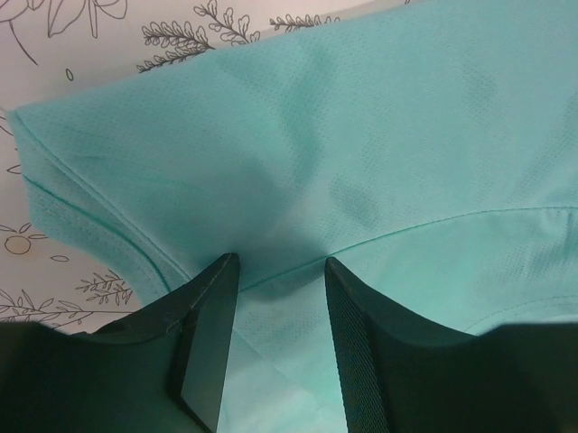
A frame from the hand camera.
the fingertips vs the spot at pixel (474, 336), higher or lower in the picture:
higher
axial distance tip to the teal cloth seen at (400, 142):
3.1 centimeters
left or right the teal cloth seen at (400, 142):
right
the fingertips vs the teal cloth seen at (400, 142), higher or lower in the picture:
lower
